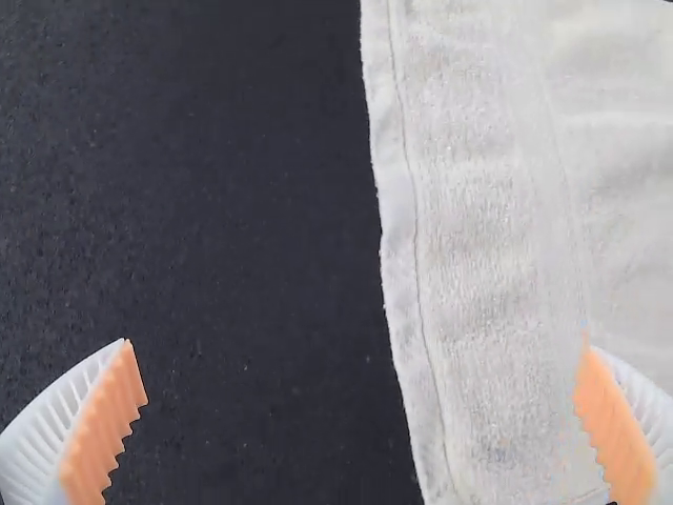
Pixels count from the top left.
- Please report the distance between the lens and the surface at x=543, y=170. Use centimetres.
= 24.2
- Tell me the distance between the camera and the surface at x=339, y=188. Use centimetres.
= 22.8
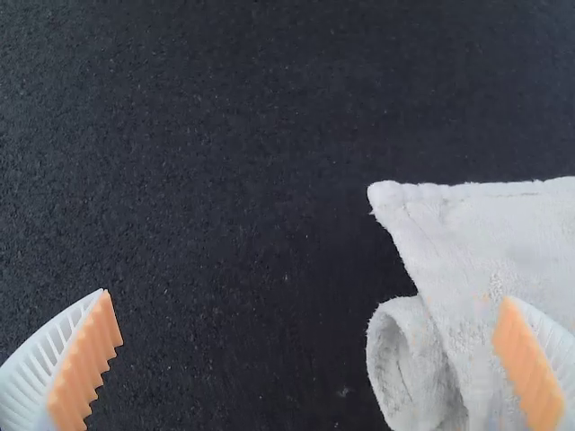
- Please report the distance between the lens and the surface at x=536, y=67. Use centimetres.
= 24.7
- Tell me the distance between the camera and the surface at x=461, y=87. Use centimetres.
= 22.7
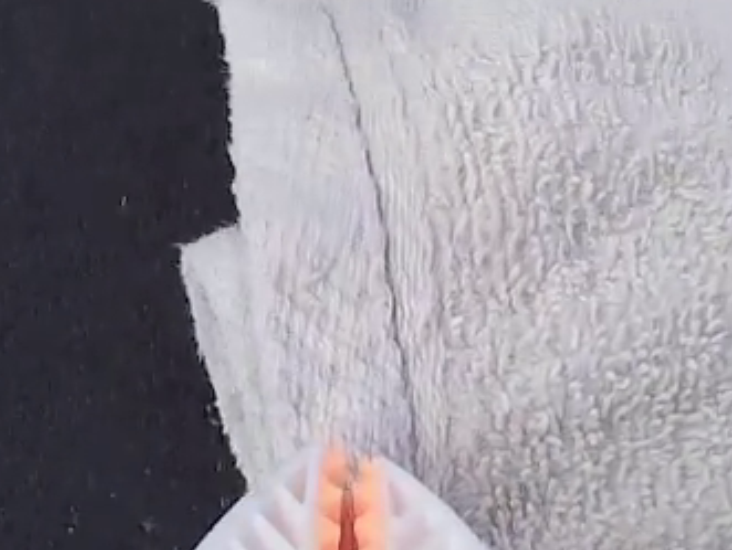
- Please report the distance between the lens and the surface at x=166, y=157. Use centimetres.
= 16.3
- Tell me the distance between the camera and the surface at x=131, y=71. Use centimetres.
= 16.5
